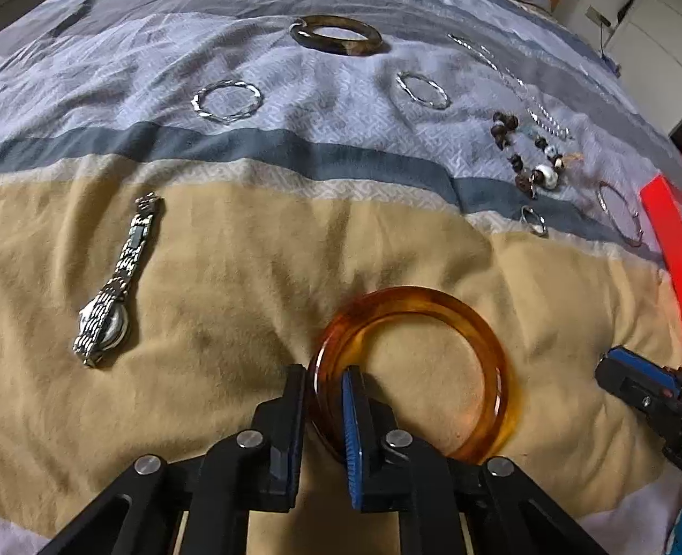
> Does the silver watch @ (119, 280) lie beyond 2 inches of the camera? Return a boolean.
True
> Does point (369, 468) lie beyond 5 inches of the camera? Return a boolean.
False
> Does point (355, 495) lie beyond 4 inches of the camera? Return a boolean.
False
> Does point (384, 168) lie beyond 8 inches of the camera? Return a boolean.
False
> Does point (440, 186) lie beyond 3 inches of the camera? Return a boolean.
True
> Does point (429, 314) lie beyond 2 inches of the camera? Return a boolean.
True
